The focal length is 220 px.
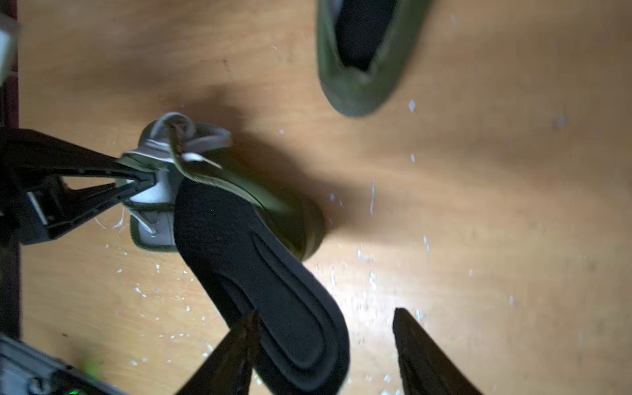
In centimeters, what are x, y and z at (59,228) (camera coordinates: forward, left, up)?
(17.2, 20.1, -2.4)

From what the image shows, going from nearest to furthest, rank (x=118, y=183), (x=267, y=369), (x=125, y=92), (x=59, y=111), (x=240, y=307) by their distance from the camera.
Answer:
1. (x=267, y=369)
2. (x=240, y=307)
3. (x=118, y=183)
4. (x=125, y=92)
5. (x=59, y=111)

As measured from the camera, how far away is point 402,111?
8.21 inches

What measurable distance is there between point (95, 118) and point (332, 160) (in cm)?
41.5

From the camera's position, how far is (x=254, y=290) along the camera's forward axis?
0.165 meters

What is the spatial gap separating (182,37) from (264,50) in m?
0.135

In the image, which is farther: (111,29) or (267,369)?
(111,29)

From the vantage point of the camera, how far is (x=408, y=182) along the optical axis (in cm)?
20.8

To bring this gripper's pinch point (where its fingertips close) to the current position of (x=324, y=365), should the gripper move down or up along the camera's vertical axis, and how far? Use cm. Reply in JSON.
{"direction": "down", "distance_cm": 3.9}

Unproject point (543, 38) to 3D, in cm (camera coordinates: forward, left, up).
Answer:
(17.3, -17.7, 11.6)

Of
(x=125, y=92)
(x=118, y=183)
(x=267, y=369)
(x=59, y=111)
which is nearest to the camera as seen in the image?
(x=267, y=369)

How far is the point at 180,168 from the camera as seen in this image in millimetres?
179

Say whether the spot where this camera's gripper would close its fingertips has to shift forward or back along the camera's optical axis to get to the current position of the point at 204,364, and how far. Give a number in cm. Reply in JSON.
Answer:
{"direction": "back", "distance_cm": 2.6}

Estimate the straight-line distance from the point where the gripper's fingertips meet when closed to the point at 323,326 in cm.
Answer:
4.3

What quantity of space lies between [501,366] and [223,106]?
0.375 meters

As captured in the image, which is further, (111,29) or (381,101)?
(111,29)

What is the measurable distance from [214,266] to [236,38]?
0.248m

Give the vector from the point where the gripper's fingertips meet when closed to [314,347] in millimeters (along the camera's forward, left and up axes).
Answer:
(36, 3, -33)

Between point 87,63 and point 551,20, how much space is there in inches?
23.85

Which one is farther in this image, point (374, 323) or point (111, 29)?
point (111, 29)

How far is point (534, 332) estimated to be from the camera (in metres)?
0.179

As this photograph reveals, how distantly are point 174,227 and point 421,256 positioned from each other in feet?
0.765

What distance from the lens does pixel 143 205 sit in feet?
0.690

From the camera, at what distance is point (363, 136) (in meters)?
0.220

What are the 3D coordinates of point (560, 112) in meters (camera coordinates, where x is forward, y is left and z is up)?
(0.171, -0.187, 0.061)

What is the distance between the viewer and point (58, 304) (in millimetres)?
419

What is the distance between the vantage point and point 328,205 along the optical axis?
234 millimetres
